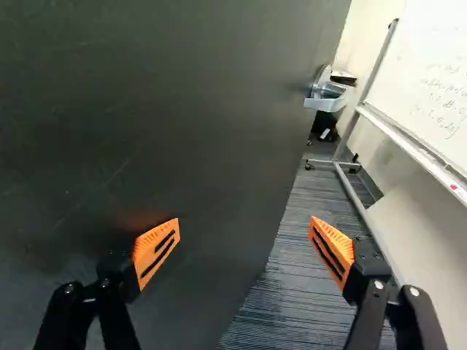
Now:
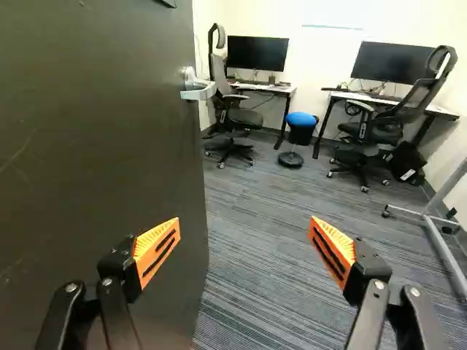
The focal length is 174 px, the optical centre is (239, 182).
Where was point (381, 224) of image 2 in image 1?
[305, 175]
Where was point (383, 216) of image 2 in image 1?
[306, 168]
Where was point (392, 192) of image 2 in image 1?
[313, 149]
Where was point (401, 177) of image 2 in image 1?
[321, 136]
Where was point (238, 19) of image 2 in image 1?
out of view
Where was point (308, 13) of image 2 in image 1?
out of view
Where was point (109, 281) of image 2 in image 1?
on the gripper
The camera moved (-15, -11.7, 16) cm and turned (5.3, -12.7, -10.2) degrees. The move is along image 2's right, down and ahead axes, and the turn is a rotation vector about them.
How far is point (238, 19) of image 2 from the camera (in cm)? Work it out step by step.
Match in image 1: out of view, so can't triangulate
Depth ~ 229.1 cm
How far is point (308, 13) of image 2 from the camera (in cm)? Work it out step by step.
Match in image 1: out of view, so can't triangulate
Depth ~ 201.9 cm
